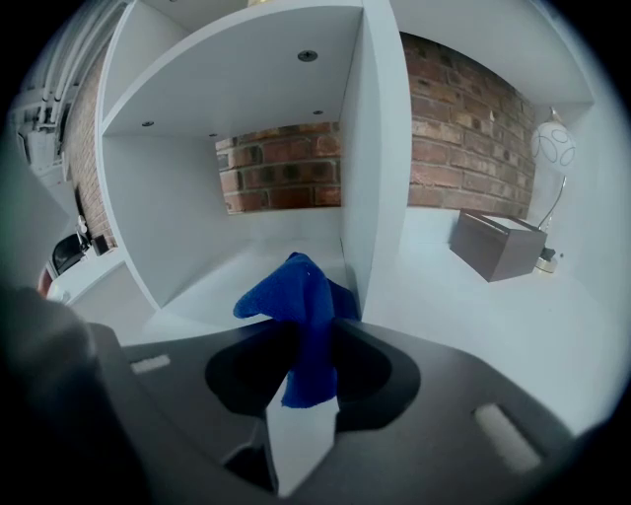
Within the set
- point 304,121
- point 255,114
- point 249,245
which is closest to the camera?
point 255,114

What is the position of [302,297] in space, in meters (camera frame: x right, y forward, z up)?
(-0.009, 0.108, -0.036)

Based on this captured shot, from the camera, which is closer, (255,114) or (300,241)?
(255,114)

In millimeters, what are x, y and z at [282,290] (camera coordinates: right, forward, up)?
(-23, 107, -30)

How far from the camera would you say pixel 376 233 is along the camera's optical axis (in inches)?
3.10

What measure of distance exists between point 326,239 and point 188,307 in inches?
10.99

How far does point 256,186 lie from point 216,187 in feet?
0.392

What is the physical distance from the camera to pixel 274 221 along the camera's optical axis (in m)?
0.324

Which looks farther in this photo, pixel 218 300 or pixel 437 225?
pixel 437 225

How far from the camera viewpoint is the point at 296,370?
0.288ft

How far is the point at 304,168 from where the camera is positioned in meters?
0.342

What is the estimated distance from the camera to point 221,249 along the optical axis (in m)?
0.296

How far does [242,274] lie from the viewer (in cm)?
22.7

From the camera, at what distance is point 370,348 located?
62mm

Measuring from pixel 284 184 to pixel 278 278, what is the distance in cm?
31.9

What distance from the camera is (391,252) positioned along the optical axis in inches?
3.21

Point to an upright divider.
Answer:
(374, 149)

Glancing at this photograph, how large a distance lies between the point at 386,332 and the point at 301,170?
373mm
